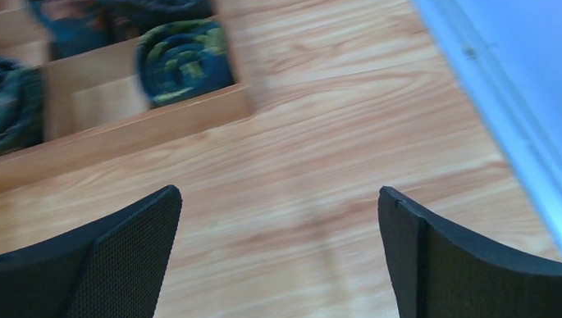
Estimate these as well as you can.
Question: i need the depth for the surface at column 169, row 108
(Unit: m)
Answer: 0.304

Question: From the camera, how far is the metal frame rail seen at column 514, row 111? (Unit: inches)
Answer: 13.8

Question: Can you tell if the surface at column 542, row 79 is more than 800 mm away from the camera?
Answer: No

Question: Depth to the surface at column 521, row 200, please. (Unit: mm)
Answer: 297

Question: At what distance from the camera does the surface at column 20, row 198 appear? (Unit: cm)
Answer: 33.1

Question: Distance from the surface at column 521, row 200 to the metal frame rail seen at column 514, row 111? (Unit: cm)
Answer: 10.5

